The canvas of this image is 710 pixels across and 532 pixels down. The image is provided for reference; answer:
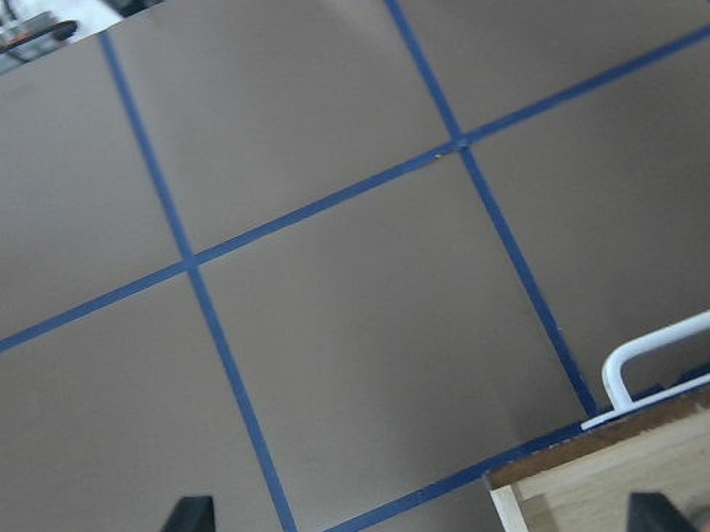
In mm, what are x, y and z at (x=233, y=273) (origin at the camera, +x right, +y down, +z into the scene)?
(-100, 7, 554)

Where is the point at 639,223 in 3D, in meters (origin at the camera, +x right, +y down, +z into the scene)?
(0.223, -0.034, 0.522)

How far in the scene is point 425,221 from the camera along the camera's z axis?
0.543 m

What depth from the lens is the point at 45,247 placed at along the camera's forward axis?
58.0cm

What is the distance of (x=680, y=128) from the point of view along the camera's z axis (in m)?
0.534

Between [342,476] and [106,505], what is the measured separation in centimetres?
18.6

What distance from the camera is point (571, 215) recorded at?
1.739ft

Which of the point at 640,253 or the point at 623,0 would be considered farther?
the point at 623,0

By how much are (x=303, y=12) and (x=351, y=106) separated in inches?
4.03

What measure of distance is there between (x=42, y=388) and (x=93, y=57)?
29.7 centimetres

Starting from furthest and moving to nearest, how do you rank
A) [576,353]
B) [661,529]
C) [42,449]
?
[42,449] > [576,353] > [661,529]

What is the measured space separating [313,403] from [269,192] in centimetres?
17.8

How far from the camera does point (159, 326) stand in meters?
0.552

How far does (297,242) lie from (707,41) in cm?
37.6

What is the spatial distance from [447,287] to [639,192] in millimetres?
169

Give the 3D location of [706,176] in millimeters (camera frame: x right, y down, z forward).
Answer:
(276, -70, 524)

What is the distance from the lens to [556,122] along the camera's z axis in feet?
1.797

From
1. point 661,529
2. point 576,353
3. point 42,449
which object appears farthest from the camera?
point 42,449

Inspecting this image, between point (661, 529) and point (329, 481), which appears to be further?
point (329, 481)

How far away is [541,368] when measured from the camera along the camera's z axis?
50.8 centimetres

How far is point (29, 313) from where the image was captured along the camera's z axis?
0.569 meters

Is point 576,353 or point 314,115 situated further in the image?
point 314,115

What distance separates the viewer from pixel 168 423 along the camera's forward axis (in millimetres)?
534
